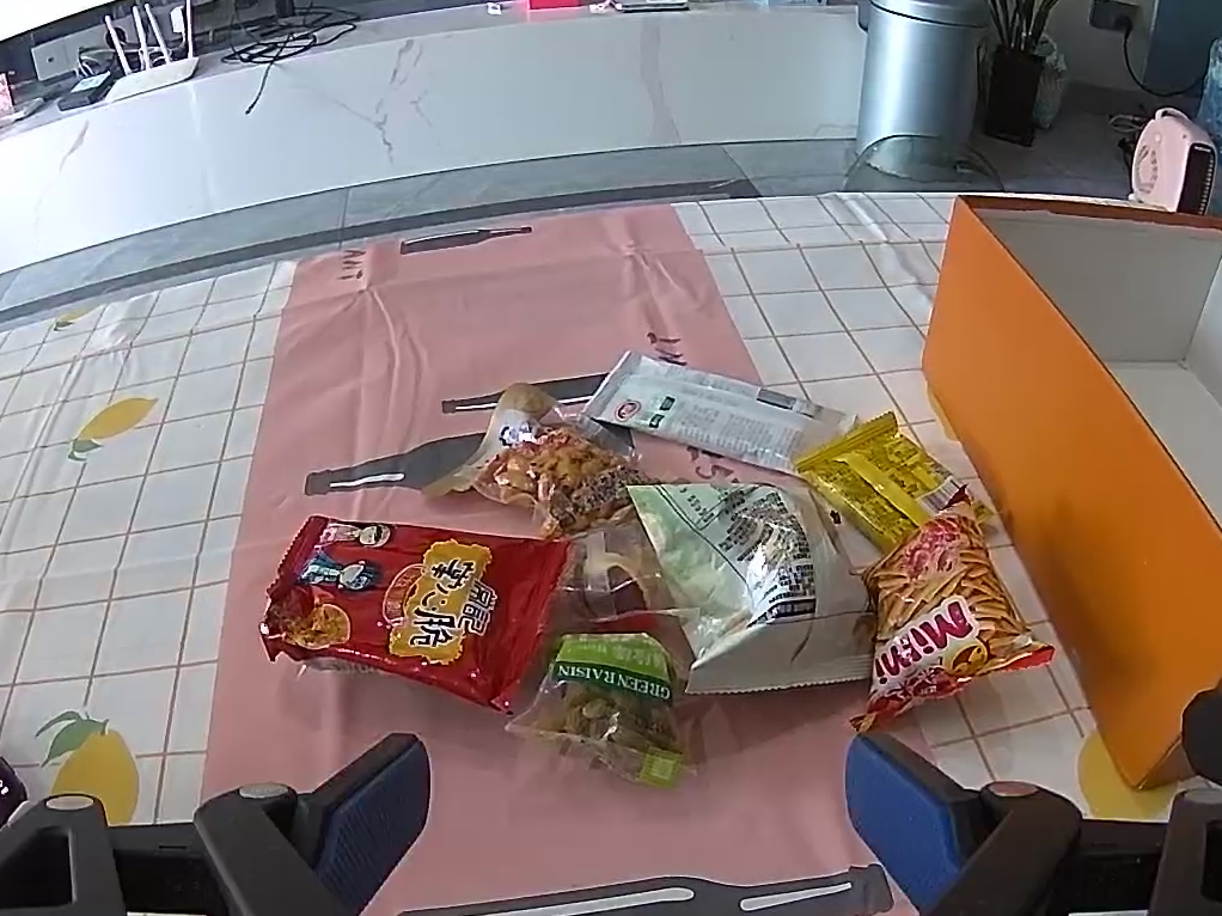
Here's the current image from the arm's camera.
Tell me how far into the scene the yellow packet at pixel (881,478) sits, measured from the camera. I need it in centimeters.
44.2 centimeters

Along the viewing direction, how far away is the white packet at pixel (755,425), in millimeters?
479 millimeters

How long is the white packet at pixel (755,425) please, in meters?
0.133 meters

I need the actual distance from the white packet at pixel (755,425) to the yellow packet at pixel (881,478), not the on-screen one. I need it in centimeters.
7.8 centimeters

